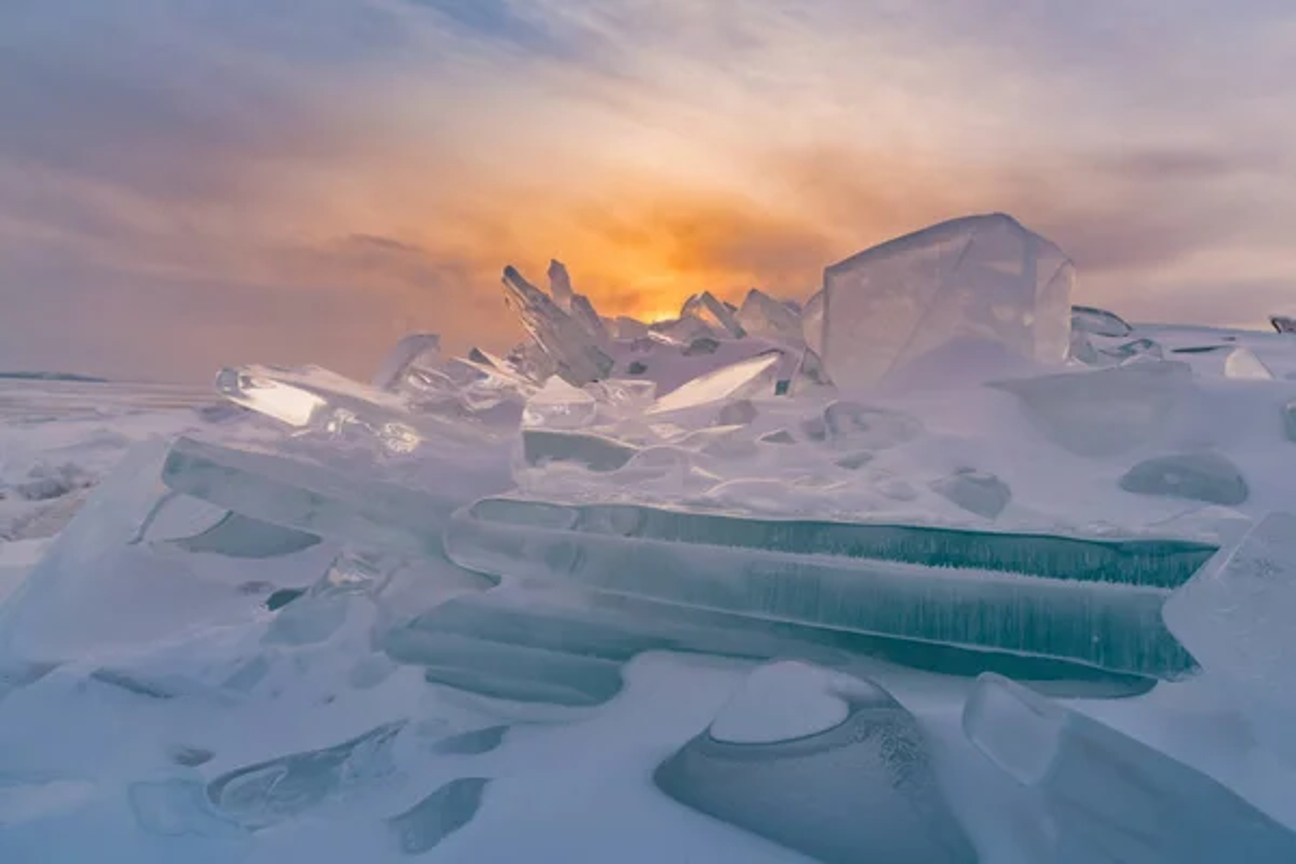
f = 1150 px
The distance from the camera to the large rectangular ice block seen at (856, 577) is 249 cm.
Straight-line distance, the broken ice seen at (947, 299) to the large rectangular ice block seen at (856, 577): 136 cm.
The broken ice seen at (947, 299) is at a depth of 354 cm.
